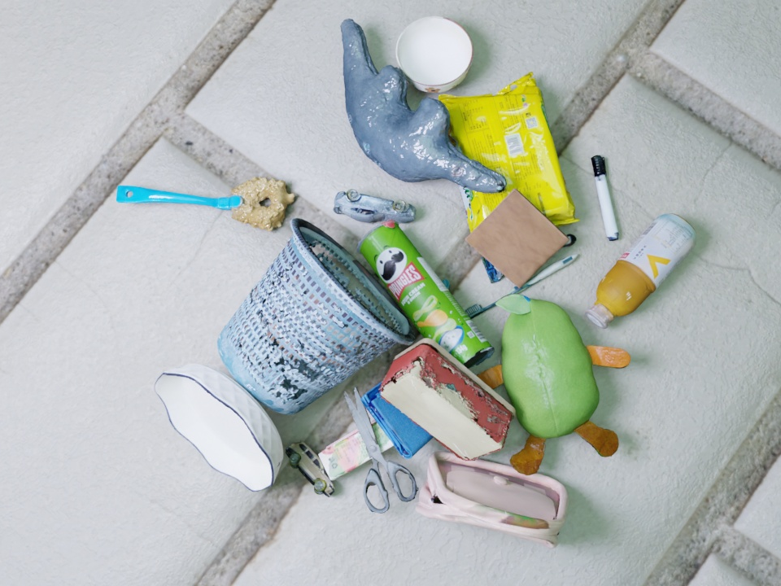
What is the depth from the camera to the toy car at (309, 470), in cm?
103.9
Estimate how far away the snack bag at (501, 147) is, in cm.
108.8
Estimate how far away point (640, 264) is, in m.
1.03
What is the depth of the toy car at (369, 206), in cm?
108.4
